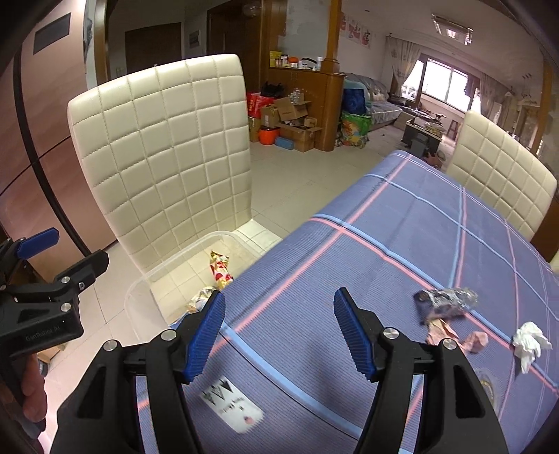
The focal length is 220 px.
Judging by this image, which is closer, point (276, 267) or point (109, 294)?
point (276, 267)

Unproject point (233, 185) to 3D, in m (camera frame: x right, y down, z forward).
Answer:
(-0.120, -0.136, 0.547)

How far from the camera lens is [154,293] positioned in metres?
0.448

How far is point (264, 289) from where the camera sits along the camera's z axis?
183 millimetres

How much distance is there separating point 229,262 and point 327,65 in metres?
2.122

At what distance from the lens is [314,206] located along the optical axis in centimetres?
149.6

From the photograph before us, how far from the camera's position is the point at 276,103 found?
1.873m

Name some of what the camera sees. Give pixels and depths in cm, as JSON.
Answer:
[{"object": "table", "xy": [402, 224], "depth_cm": 25.2}]

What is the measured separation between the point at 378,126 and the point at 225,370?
149.98 inches

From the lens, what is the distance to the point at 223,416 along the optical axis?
10.8 cm

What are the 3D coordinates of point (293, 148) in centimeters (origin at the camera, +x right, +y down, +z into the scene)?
(15.1, -93.9, 212.5)

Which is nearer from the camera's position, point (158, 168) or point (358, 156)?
point (158, 168)

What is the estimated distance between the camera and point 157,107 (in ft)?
1.007

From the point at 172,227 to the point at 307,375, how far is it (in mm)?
461

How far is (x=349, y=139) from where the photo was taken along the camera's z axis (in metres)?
2.256

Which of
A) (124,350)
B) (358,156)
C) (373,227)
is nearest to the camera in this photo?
(124,350)

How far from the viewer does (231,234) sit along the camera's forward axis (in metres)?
0.437

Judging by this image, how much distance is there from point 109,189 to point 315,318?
408mm
